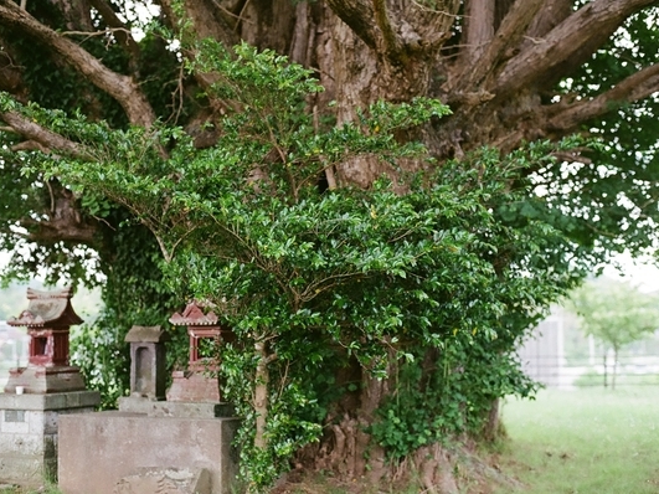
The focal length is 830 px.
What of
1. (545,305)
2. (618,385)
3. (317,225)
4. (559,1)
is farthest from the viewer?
(618,385)

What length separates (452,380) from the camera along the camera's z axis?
8.67 meters

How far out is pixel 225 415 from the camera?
720 centimetres

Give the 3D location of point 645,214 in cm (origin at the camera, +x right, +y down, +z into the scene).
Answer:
(353, -37, 928)

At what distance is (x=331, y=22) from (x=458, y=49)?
1749 millimetres

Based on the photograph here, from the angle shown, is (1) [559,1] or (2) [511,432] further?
(2) [511,432]

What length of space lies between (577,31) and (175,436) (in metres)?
5.34

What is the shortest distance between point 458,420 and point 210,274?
3787mm

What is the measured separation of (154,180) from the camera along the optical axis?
6.60 meters

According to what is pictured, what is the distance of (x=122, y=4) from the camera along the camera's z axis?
10147 mm

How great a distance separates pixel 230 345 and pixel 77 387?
286 centimetres

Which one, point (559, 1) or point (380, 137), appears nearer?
point (380, 137)

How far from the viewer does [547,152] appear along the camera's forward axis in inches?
327

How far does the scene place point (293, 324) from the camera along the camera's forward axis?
6.11 metres

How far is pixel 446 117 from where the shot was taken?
27.8ft

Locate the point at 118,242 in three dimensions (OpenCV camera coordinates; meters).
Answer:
(-2.54, -0.05, 10.03)

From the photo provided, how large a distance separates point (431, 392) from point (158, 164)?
147 inches

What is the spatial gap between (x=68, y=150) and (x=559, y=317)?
103 ft

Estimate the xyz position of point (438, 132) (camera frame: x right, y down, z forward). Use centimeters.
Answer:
(111, -117, 848)

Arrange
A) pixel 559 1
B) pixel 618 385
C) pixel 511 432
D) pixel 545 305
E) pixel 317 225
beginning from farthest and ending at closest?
pixel 618 385, pixel 511 432, pixel 559 1, pixel 545 305, pixel 317 225

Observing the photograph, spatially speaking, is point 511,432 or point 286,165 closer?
point 286,165

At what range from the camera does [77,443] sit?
7.60 meters

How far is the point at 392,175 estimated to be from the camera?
25.3ft
